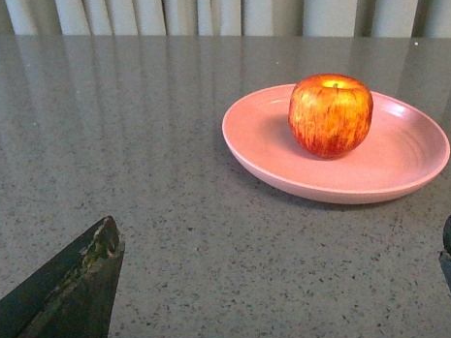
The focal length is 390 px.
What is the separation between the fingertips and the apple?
About 21.6 centimeters.
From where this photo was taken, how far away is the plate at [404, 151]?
About 34.6 centimeters.
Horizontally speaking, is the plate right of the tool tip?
Yes.
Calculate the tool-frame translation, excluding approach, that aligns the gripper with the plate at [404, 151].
14.0 centimeters right, 11.2 centimeters down.
